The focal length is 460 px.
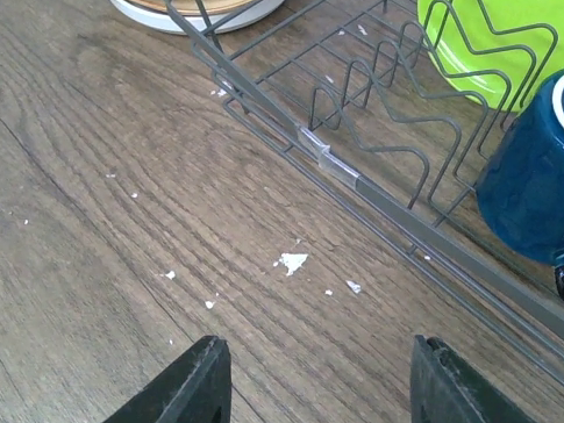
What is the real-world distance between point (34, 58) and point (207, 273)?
0.26 metres

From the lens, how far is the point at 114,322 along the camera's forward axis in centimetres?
28.2

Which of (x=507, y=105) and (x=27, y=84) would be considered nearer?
(x=507, y=105)

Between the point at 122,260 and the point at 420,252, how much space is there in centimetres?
19.5

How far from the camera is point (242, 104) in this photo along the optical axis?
1.097 feet

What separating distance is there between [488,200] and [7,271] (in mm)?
307

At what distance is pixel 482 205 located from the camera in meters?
0.28

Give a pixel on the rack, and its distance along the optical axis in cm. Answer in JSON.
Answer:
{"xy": [328, 158], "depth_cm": 20.5}

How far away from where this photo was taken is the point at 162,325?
27.9 cm

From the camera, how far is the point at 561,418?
0.24m

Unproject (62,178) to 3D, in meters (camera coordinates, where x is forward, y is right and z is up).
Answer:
(0.336, -0.158, 0.024)

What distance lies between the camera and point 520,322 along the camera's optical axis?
267mm

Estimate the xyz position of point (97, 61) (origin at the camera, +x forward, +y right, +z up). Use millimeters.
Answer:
(397, -158, 130)

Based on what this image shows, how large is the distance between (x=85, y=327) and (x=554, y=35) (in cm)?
35.5

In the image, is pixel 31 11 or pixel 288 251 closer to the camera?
pixel 288 251

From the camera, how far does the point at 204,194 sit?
32.5 cm

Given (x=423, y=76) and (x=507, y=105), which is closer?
(x=507, y=105)

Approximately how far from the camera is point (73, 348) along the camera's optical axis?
275mm
